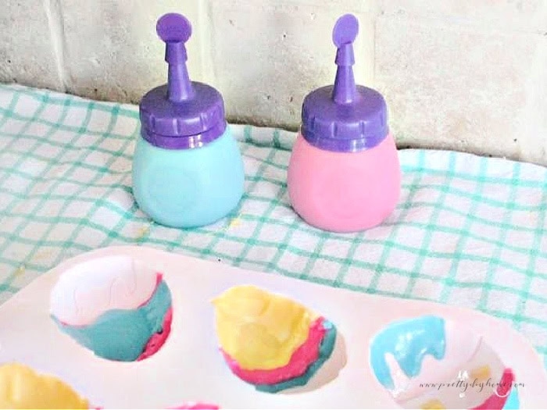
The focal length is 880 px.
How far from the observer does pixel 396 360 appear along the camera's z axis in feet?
1.52

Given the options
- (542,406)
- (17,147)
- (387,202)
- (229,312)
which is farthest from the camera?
(17,147)

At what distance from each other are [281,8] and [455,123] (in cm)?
15

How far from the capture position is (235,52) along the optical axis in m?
0.66

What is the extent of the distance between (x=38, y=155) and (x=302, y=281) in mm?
289

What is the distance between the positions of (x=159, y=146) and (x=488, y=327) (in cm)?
24

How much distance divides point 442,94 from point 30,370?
1.14 ft

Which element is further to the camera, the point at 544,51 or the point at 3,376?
the point at 544,51

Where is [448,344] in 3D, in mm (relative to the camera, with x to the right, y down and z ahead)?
(91, 73, 461)

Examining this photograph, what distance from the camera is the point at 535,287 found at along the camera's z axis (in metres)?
0.53

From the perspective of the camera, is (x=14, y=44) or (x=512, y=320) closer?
(x=512, y=320)

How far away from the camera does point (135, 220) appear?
0.61 m

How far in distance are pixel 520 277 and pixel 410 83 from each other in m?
0.17

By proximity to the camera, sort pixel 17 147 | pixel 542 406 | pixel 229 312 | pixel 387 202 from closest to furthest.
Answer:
pixel 542 406
pixel 229 312
pixel 387 202
pixel 17 147

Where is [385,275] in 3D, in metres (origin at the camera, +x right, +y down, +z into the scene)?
(0.07, 0.04, 0.55)

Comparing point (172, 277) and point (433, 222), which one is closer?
point (172, 277)

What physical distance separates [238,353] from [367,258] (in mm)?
130

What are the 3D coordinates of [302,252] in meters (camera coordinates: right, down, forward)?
(0.02, 0.03, 0.57)

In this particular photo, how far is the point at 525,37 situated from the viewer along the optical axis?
59cm

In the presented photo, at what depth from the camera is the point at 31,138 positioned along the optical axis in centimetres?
70

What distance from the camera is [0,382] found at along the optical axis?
44 centimetres

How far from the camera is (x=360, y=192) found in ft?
1.86

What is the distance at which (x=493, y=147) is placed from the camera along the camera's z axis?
2.11ft
